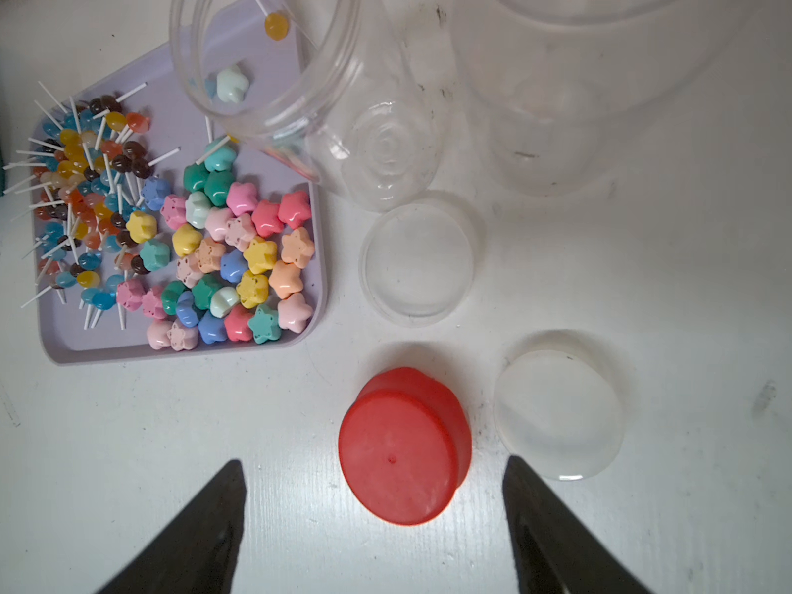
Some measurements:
Can you tell which is nearer the fingertips, the tray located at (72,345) or the red lid?

red lid

